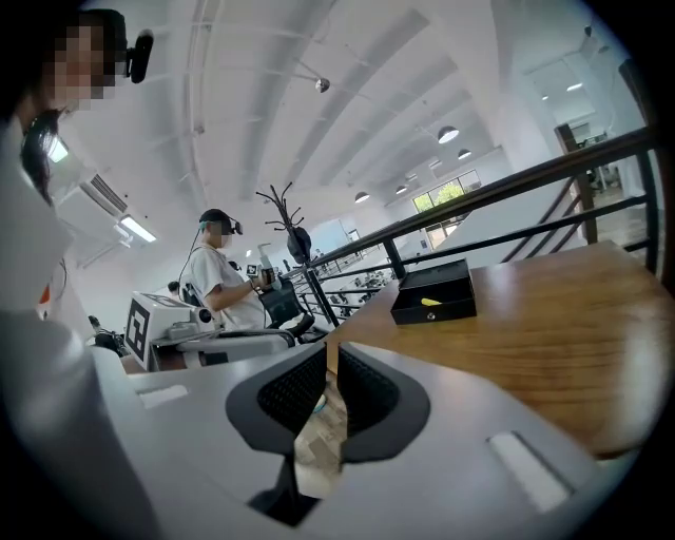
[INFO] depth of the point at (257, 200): 3.97m
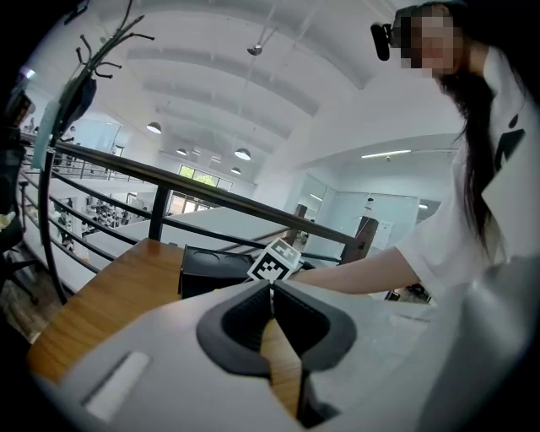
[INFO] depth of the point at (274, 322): 0.27m
